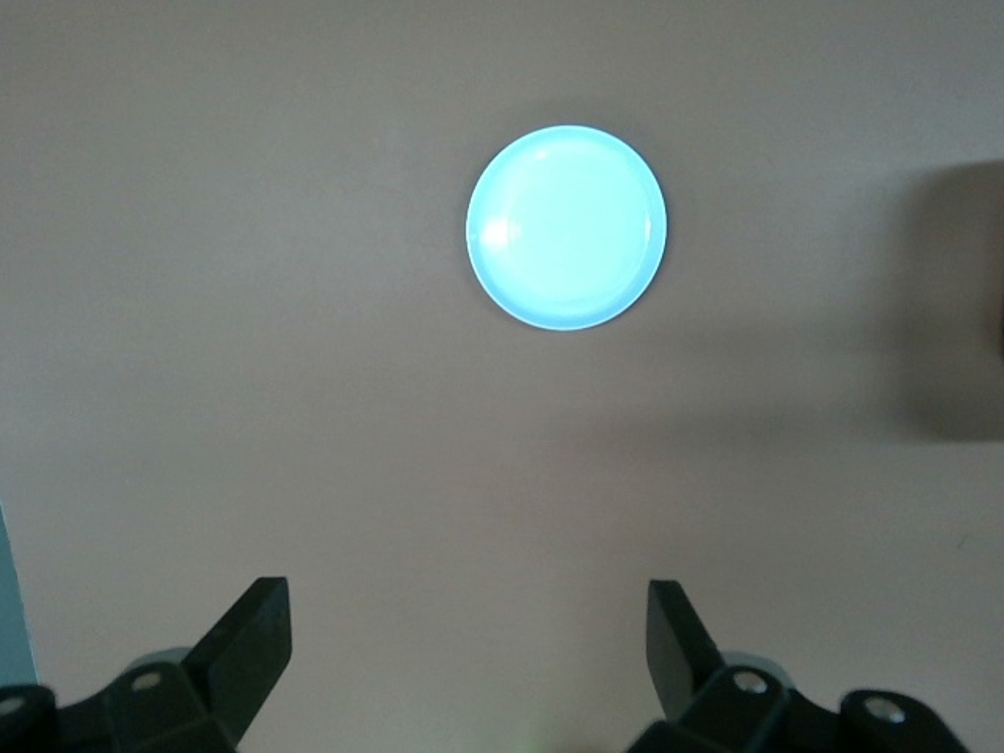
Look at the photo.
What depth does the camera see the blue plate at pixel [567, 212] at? 22.5 in
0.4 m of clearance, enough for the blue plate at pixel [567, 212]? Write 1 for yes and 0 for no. 1
